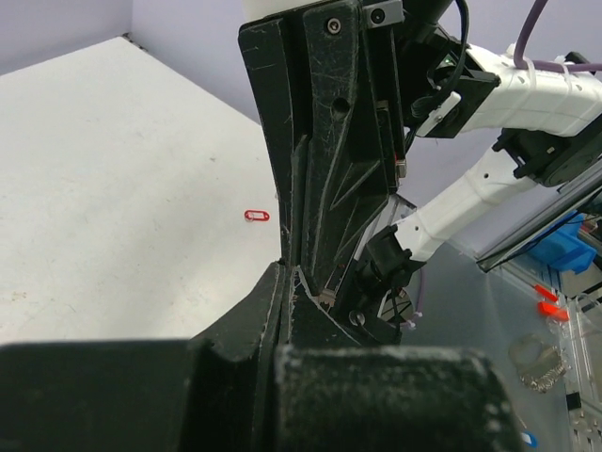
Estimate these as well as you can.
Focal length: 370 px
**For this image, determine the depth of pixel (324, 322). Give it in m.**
About 0.088 meters from the camera.

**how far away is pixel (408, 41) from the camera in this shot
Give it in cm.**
Somewhere near 24.3 centimeters.

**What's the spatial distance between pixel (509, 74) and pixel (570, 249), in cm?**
About 89.5 centimeters, straight-line.

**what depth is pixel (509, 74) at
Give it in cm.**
30.8 centimeters, roughly.

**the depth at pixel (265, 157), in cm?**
About 80.8 centimeters from the camera.

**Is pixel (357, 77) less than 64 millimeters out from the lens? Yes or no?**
no

